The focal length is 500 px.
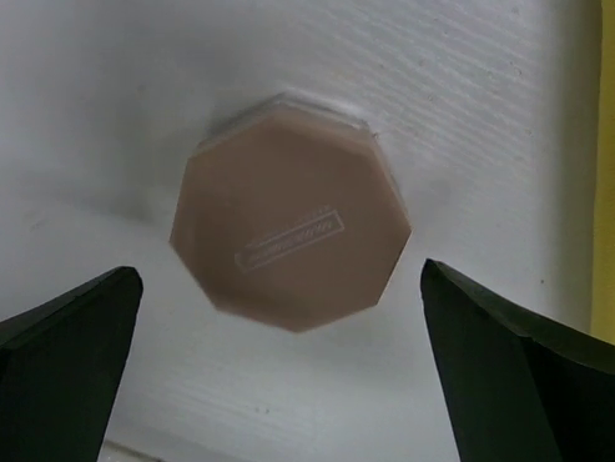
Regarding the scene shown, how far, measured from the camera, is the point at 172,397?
209mm

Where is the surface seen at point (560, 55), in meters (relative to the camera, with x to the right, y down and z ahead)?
(0.073, -0.051, 0.140)

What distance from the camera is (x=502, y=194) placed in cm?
16.1

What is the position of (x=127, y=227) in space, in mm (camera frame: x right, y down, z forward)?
(-63, -1, 172)

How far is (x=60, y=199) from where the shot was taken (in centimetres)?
16.8

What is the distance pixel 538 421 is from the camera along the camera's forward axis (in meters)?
0.081

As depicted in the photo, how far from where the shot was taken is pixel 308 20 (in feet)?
0.455

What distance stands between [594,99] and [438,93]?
4.6 cm

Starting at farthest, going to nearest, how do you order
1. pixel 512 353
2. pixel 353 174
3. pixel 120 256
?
pixel 120 256
pixel 353 174
pixel 512 353

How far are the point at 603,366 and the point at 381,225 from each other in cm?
7.1

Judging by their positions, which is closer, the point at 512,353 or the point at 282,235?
the point at 512,353

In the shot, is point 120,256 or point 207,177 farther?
point 120,256

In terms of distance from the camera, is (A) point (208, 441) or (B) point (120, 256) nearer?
(B) point (120, 256)

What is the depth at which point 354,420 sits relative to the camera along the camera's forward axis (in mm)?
211

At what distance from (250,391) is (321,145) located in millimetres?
121

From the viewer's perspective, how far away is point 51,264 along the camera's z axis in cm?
18.1

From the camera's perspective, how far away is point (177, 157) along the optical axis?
0.159 metres

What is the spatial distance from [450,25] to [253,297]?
0.319 feet

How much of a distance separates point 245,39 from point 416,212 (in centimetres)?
7.8

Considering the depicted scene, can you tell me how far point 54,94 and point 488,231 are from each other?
0.148 meters

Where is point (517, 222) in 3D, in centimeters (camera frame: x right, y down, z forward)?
(7.0, -0.3, 16.6)

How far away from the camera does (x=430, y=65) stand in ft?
0.470

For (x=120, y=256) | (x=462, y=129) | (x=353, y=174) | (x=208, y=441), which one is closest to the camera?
(x=353, y=174)
